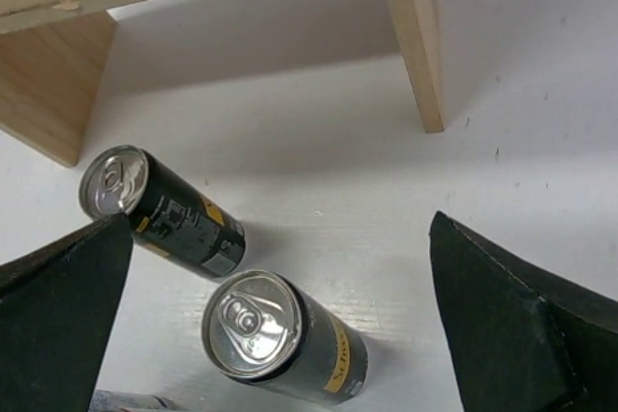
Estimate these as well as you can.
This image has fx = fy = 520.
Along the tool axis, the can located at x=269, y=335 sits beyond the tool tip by 0.017 meters.
